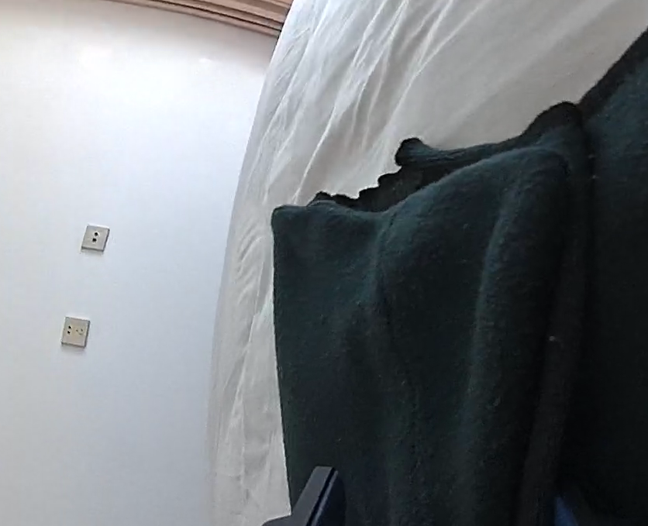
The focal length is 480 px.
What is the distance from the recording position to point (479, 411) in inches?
4.05

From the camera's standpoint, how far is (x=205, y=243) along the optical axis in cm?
169.3

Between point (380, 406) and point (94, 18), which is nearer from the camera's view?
point (380, 406)

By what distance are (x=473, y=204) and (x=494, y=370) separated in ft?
0.166

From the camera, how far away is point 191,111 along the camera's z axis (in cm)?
191.6

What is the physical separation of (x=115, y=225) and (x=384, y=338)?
5.434ft

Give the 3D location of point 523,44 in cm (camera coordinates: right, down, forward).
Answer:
(8.6, -10.8, 19.5)

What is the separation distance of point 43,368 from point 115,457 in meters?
0.373

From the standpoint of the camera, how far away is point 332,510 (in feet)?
0.326

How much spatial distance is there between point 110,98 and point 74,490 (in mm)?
1475

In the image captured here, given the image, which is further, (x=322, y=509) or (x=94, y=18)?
(x=94, y=18)

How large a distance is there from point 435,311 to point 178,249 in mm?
1618

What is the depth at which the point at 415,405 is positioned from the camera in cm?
12.8

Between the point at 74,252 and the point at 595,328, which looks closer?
the point at 595,328

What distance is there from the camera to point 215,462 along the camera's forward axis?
628 millimetres

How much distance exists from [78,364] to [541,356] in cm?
155.4

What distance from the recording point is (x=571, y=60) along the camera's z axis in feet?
0.531

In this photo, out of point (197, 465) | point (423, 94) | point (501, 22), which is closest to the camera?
point (501, 22)

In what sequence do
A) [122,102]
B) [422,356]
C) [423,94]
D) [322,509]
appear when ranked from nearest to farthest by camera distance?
[322,509] < [422,356] < [423,94] < [122,102]

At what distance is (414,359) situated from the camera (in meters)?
0.132

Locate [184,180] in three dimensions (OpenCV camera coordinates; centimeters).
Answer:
(-54.5, -32.7, 177.1)

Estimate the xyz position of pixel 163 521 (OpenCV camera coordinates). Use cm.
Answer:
(-54.0, 75.4, 125.8)

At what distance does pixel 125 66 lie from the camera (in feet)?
6.173
